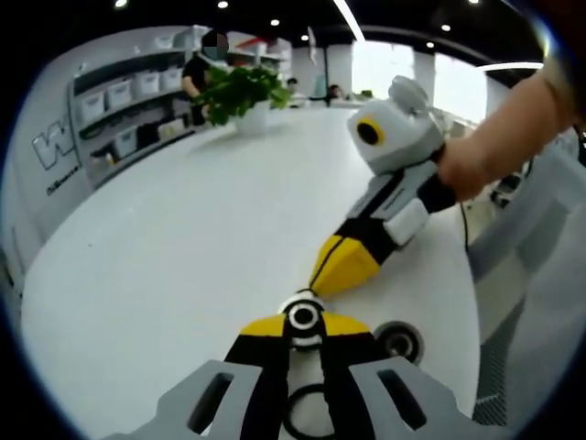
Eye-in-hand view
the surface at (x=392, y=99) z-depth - 121 millimetres
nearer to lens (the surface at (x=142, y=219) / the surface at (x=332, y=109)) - The surface at (x=142, y=219)
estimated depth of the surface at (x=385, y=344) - 99 millimetres
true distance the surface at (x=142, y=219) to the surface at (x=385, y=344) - 389 millimetres
